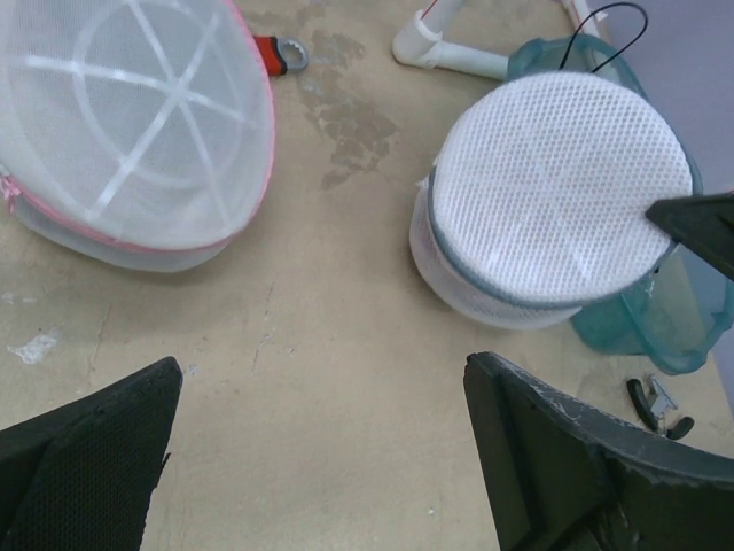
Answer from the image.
distant one of pixel (x=562, y=225), pixel (x=55, y=234)	pixel (x=562, y=225)
pixel (x=273, y=28) to pixel (x=459, y=191) straight line	23.4 centimeters
more distant: pixel (x=303, y=454) or pixel (x=273, y=28)	pixel (x=273, y=28)
camera-nearest of pixel (x=365, y=188) and pixel (x=459, y=191)	pixel (x=459, y=191)
pixel (x=4, y=187) distance to camera	20.9 centimeters
